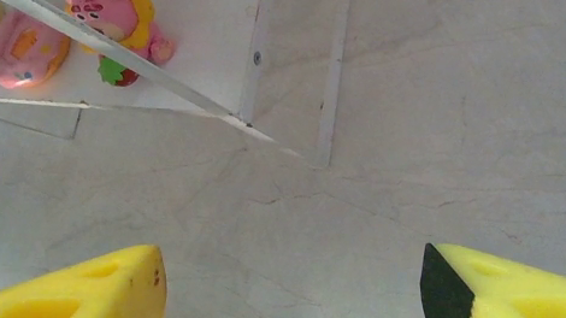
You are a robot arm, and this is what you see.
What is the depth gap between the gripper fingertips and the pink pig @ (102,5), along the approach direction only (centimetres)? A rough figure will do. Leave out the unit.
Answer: 17
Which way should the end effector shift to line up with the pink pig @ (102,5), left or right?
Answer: left
